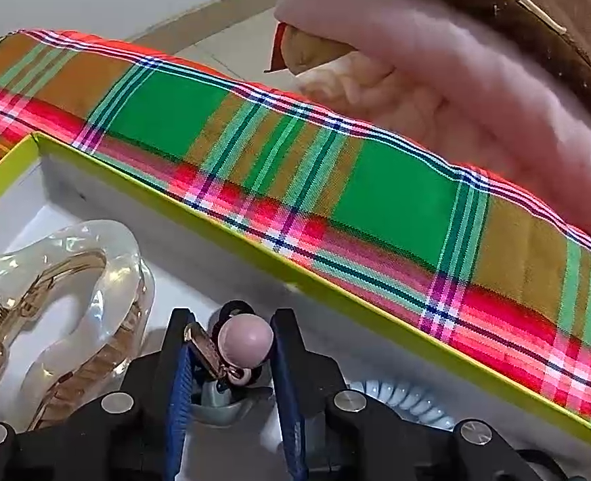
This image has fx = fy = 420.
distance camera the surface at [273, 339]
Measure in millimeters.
109 mm.
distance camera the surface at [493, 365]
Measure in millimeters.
133 mm.
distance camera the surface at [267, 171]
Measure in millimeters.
162 mm.
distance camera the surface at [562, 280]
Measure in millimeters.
146 mm.
